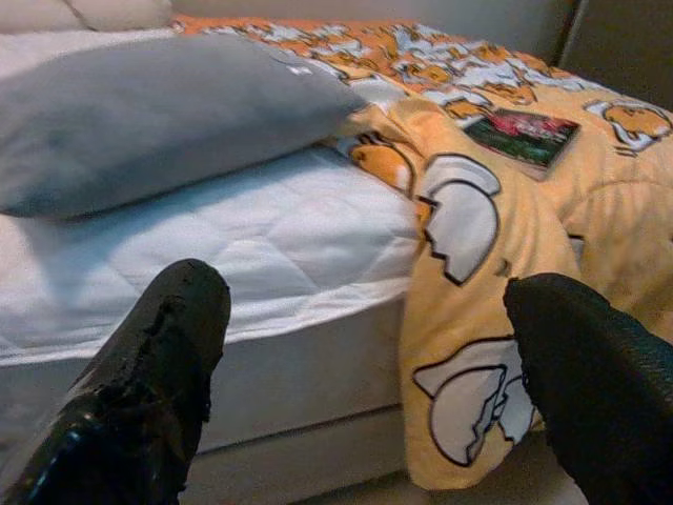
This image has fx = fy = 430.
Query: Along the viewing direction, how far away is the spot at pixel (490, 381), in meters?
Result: About 0.470 meters from the camera.
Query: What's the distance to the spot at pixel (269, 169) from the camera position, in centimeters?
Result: Approximately 52.9 centimeters.
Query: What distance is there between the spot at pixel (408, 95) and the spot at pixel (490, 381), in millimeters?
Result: approx 426 millimeters
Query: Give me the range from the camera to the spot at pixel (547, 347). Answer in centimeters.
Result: Roughly 8.6 centimeters from the viewpoint.
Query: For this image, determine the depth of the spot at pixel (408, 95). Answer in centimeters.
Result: I'd say 65.1 centimeters.
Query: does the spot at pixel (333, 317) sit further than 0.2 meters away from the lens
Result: Yes
